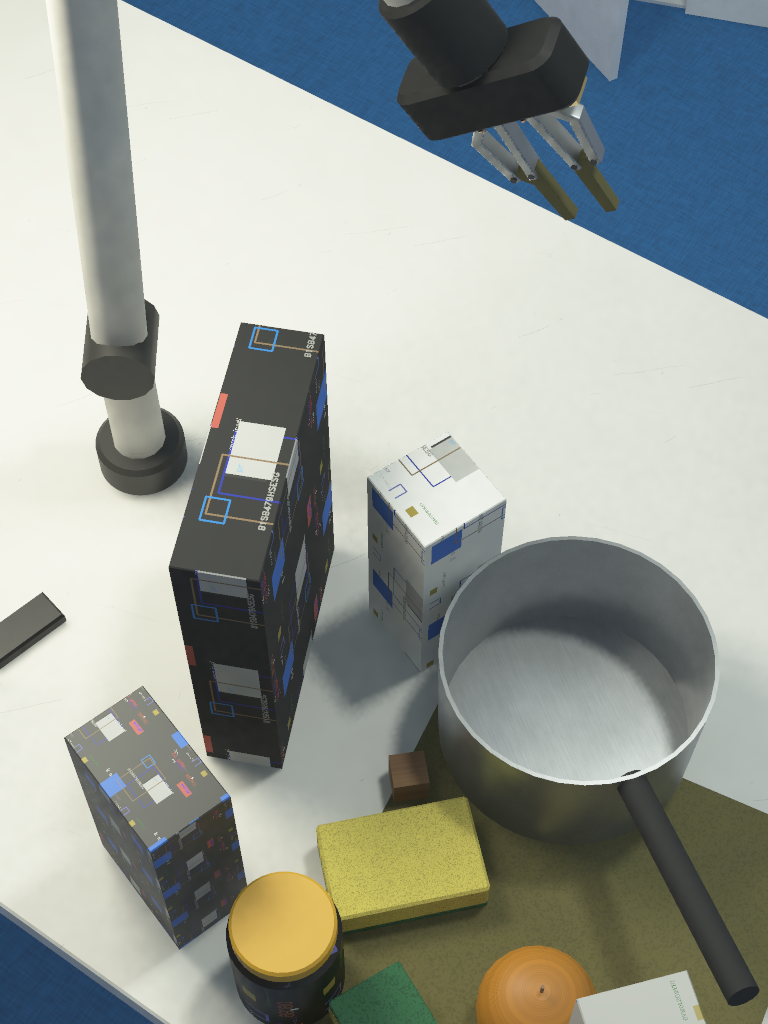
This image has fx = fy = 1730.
camera depth of pixel (758, 824): 1.28m
nearer to lens (pixel (547, 157) / the sponge at (403, 865)): the sponge at (403, 865)
distance from camera to the box at (160, 815): 1.09m
camera depth of pixel (458, 652): 1.33m
the jar at (286, 949) vs pixel (395, 383) nearer: the jar at (286, 949)
